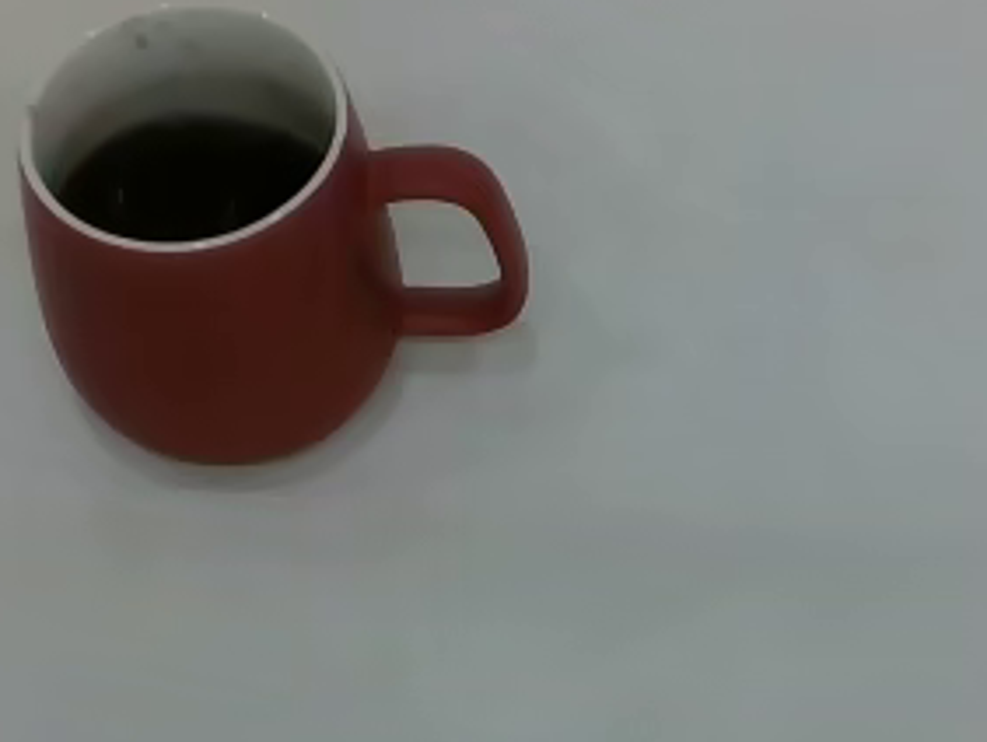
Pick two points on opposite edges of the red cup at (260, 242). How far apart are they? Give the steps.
Physical size: about 11.1 cm
Edge pixels: (123, 21), (362, 405)
Apparent size = sqrt((362 - 123)^2 + (405 - 21)^2) = 452 px
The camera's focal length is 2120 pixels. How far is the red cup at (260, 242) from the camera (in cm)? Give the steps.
Depth = focal length * physical size / apparent size = 2120 * 11.1 / 452 = 52.1 cm
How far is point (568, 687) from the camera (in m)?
0.534
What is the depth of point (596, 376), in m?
0.583
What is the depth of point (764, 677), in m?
0.535
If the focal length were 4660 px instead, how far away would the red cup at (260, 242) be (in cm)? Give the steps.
Depth = focal length * physical size / apparent size = 4660 * 11.1 / 452 = 114.4 cm
